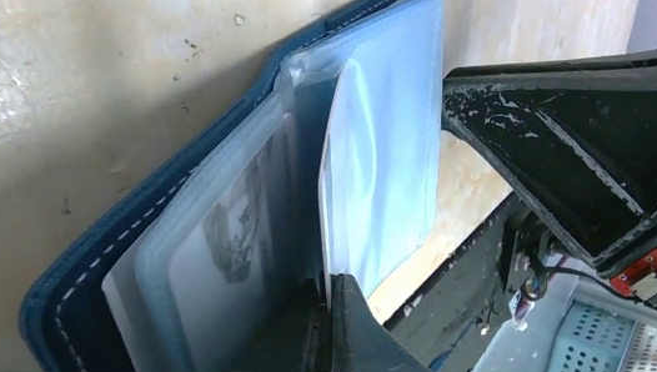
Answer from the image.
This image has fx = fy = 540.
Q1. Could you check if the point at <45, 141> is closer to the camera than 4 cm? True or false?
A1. false

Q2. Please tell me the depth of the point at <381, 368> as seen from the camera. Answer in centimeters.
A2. 8.2 cm

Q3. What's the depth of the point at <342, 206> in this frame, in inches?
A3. 6.0 in

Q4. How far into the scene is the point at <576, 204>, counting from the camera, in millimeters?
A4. 182 mm

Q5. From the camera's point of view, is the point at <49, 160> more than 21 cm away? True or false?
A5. false

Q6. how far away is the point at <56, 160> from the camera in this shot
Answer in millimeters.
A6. 91 mm

